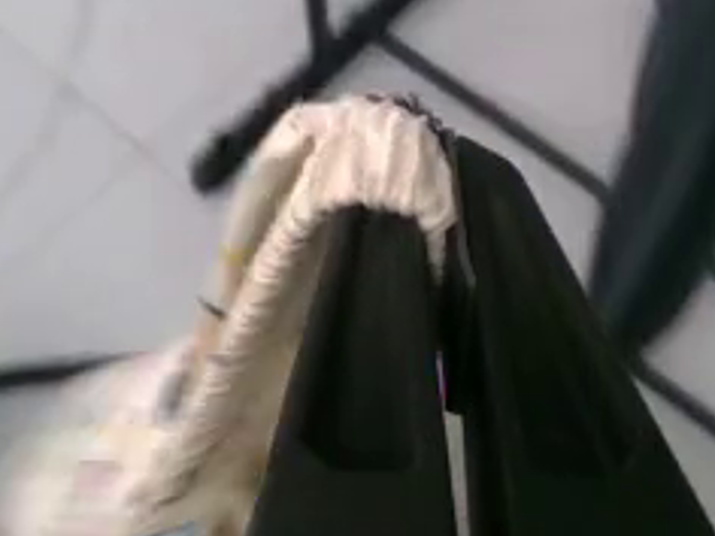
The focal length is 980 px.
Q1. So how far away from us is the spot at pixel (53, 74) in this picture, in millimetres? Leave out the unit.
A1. 1131

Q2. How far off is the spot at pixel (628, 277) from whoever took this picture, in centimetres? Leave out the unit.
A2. 54.3

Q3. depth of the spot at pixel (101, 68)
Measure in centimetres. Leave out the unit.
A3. 113.4

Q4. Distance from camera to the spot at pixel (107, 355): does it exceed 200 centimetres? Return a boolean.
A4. false

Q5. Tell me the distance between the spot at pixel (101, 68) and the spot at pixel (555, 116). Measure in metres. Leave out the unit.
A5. 0.528

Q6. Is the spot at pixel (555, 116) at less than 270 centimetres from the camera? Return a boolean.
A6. true

